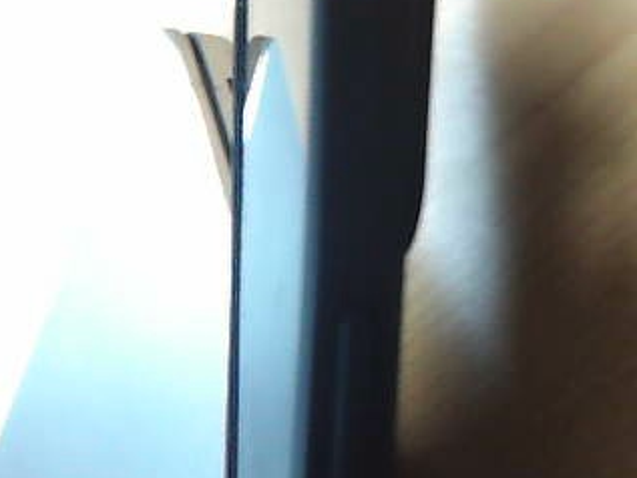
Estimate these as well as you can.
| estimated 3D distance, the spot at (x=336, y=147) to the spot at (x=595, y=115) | 4.7 cm. |
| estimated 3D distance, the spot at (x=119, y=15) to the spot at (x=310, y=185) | 19.5 cm. |
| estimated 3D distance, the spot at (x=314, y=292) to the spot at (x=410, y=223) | 1.1 cm. |
